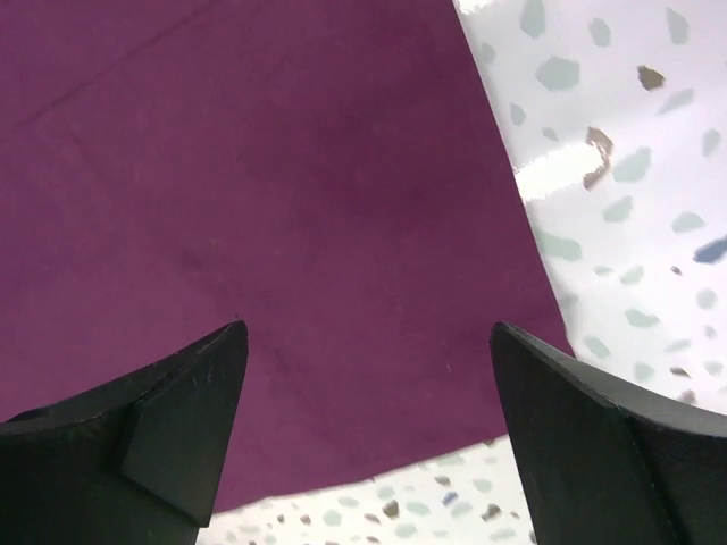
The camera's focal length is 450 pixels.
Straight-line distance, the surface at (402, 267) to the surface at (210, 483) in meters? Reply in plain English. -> The distance separating the surface at (402, 267) and the surface at (210, 483) is roughly 0.145 metres.
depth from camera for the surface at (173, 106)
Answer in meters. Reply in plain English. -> The surface at (173, 106) lies at roughly 0.206 metres from the camera.
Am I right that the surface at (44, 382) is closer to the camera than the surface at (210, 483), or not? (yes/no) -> No
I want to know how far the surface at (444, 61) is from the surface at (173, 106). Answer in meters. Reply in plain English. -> The distance separating the surface at (444, 61) and the surface at (173, 106) is roughly 0.125 metres.
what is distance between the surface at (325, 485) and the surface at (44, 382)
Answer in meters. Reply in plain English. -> Measured in 3D, the distance from the surface at (325, 485) to the surface at (44, 382) is 0.209 metres.
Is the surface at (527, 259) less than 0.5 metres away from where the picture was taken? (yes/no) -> Yes
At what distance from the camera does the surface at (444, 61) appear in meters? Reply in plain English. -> The distance from the camera to the surface at (444, 61) comes out to 0.187 metres.
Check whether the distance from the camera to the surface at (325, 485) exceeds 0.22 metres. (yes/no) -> Yes
